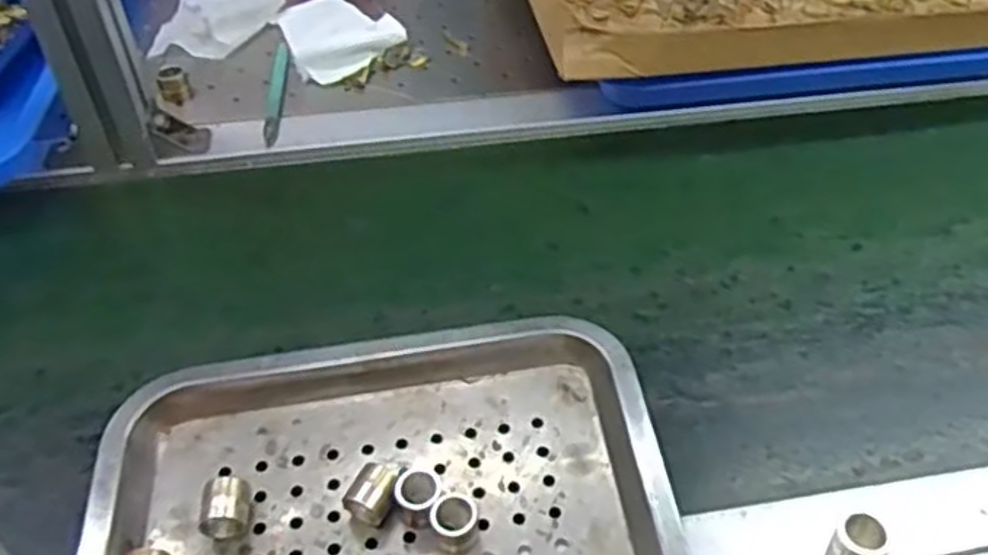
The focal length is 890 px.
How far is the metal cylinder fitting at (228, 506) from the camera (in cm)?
39.6
